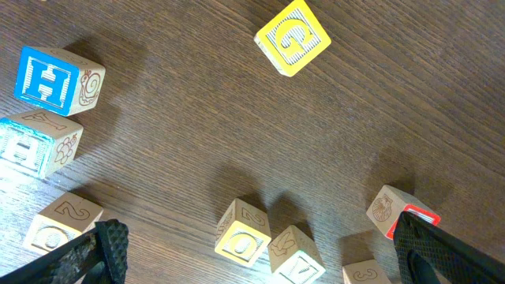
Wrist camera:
**Pulling the blue-faced cube at pixel column 41, row 135 toward the side edge of the photo it's farthest from: right or left?**
right

**Which of the gripper's sides, right or left, faces the pale block at pixel column 67, row 218 from the wrist camera's view?**
left

**Working rightmost-first in the camera view, which should be grasped before the other, the pale block at pixel column 67, row 218 or the yellow cube at pixel column 292, row 39?**
the yellow cube

**Which object has less sideways clearance from the picture's left border, the blue-faced cube at pixel column 41, row 135 or the yellow cube at pixel column 292, row 39?**
the blue-faced cube

